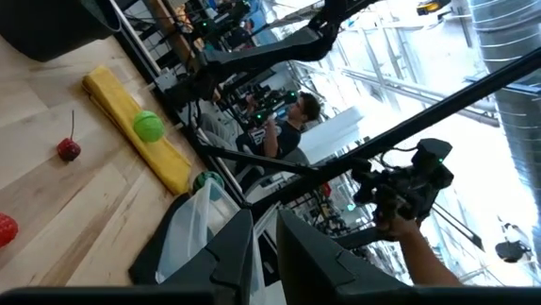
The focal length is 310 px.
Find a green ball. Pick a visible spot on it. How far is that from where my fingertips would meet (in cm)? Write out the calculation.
Where the fingertips would meet: pixel (269, 226), depth: about 11.0 cm
Green ball: pixel (148, 127), depth: about 49.3 cm
Forward = object depth - fingertip depth = 49.3 - 11.0 = 38.3 cm
Right of the fingertips: about -16.0 cm
Down from the fingertips: about -9.3 cm
Distance = sqrt(forward^2 + right^2 + down^2) = sqrt(38.3^2 + (-16.0)^2 + (-9.3)^2) = 42.5 cm
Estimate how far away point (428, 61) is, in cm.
365.4
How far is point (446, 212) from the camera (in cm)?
437.8
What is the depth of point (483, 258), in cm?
398.1
